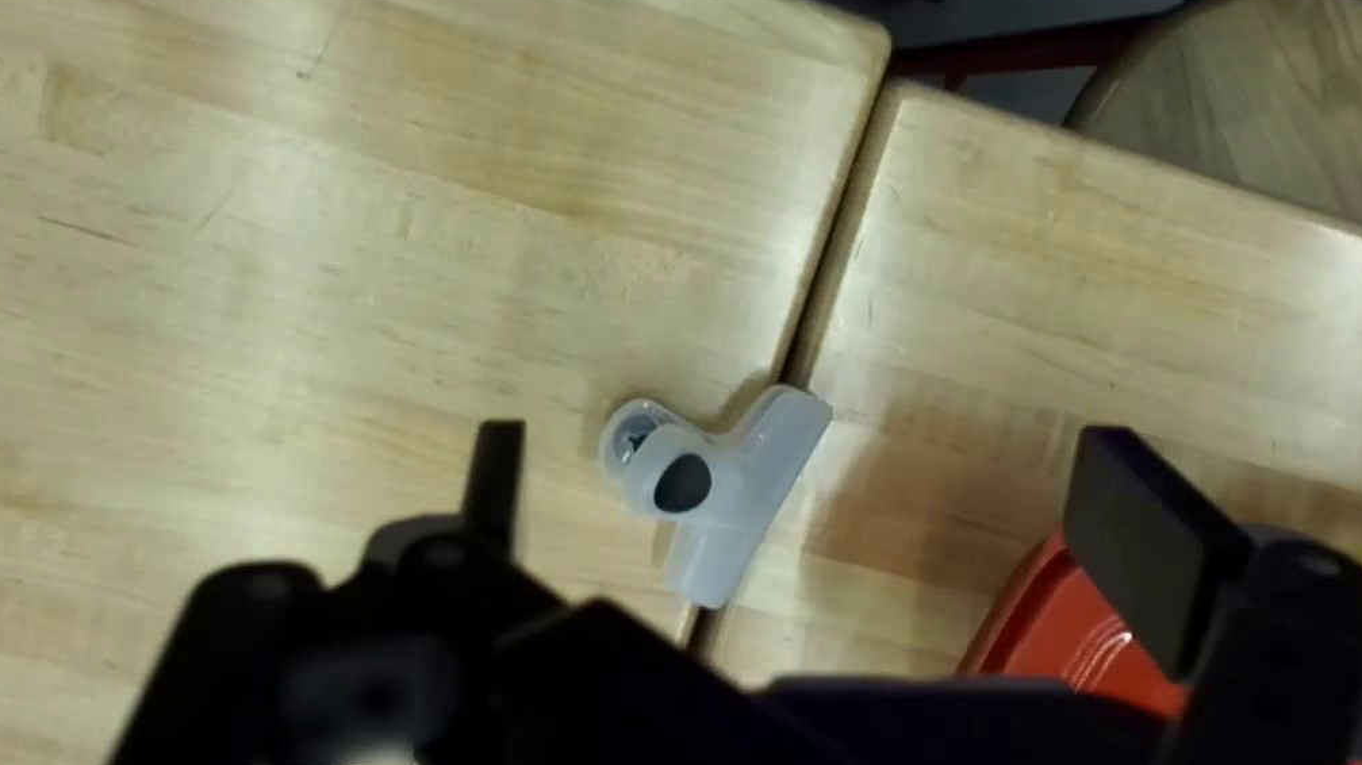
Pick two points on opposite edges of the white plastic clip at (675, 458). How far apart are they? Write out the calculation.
True size: about 6.9 cm
Opposite edges: (607, 421), (776, 514)
Size in pixels = sqrt((776 - 607)^2 + (514 - 421)^2) = 193 px
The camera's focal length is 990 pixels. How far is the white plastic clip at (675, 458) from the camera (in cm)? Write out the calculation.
Depth = focal length * true size / size in pixels = 990 * 6.9 / 193 = 35.4 cm
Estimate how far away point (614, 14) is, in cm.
34.7
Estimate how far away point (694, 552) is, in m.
0.356
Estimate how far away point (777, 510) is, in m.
0.353
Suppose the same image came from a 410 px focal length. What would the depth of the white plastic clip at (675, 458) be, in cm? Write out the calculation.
Depth = focal length * true size / size in pixels = 410 * 6.9 / 193 = 14.7 cm
